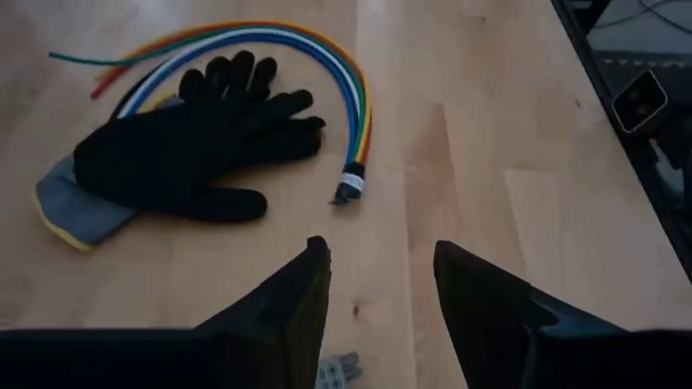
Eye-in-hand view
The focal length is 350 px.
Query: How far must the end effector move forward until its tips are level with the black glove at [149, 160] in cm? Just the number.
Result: 15.1
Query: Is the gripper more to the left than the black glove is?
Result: no
